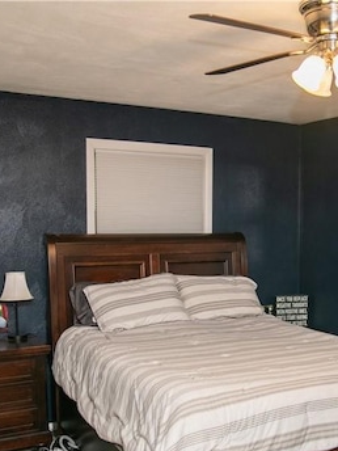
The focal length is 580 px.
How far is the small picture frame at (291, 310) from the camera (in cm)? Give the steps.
Opposite edges: (274, 309), (308, 309)
Actual size ≈ 29.7 cm
Apparent size = 308 − 274 = 34 px
Depth = focal length × actual size / apparent size = 580 × 29.7 / 34 = 506.6 cm
